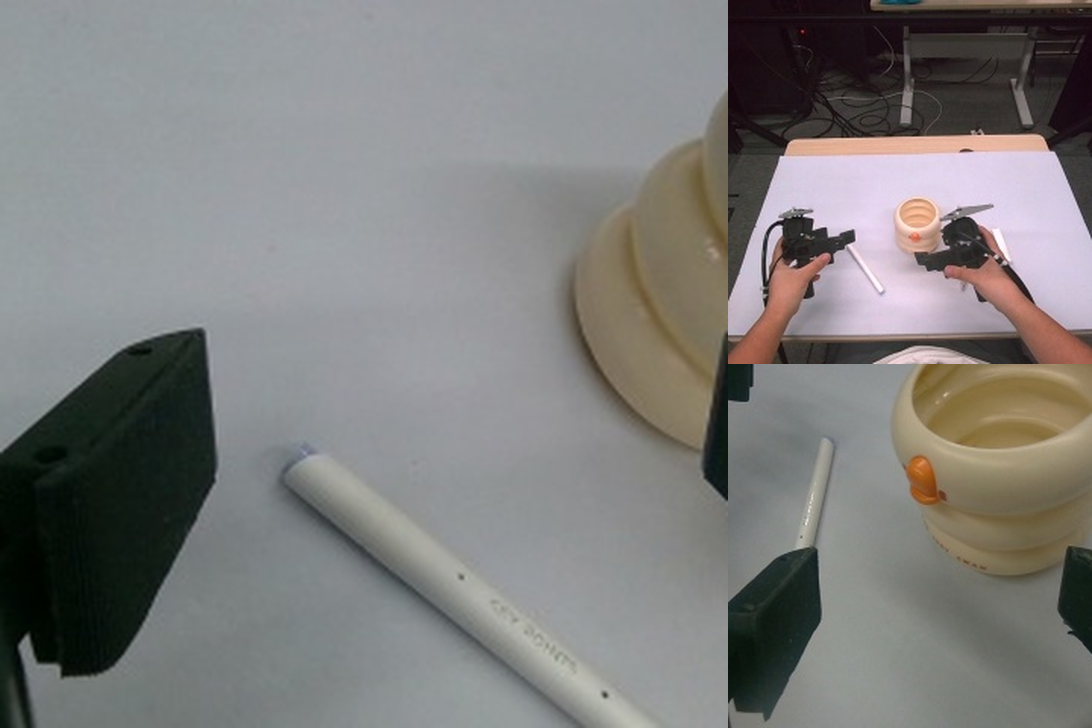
Depth estimate for the spot at <225, 216>, please. Roughly is fine.
20 centimetres, roughly.
How far away does the spot at <444, 292> sit from the point where this was shot? Roughly is fine.
It's roughly 22 centimetres from the lens.
Next: depth of the spot at <687, 413> minus depth of the spot at <310, 699>. Roughly is fine.
5 centimetres farther.
Note to self: check how much farther the spot at <608, 65> is from the camera than the spot at <571, 605>. Roughly is fine.
Looks like 15 centimetres.
